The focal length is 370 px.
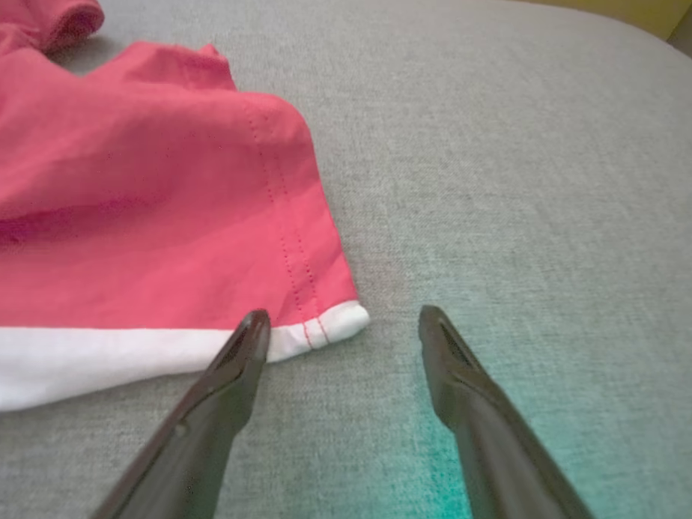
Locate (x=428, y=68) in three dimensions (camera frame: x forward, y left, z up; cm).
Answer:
(20.3, -4.3, 10.0)

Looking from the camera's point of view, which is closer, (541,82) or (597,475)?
(597,475)

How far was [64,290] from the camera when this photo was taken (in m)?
0.101

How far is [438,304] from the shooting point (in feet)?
0.384

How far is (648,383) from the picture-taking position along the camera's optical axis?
4.34 inches

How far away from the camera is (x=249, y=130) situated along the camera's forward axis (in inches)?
4.66

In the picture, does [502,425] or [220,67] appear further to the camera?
[220,67]

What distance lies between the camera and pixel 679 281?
0.444 ft

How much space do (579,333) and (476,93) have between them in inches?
5.17

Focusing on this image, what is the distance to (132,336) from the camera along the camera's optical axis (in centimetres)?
9.4

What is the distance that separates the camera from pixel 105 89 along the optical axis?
4.26 inches

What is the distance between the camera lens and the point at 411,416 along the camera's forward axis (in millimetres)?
97

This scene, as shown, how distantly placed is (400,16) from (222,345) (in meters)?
0.246

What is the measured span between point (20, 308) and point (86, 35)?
15.2 centimetres

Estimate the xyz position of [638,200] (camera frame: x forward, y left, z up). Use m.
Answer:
(0.158, -0.124, 0.025)

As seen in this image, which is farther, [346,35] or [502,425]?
[346,35]

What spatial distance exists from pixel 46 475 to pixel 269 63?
0.610 ft

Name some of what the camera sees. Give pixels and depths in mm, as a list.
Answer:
- red shorts (46, 215): 106 mm
